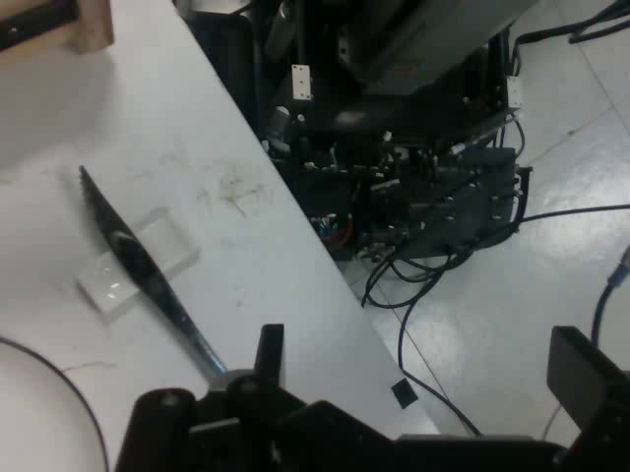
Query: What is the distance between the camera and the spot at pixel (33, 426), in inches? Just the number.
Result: 14
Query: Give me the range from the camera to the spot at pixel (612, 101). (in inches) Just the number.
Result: 59
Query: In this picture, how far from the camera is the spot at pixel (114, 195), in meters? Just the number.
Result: 0.38
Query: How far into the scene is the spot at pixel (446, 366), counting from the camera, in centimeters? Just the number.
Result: 133
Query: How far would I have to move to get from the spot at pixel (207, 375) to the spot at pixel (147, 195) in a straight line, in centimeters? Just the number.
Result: 12
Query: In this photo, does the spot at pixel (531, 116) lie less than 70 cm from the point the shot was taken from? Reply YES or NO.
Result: NO
